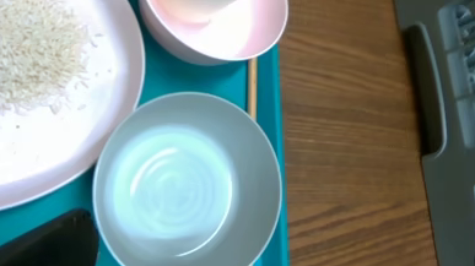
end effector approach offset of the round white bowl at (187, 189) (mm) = 152
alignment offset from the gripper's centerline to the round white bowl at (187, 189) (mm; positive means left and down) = (71, 116)
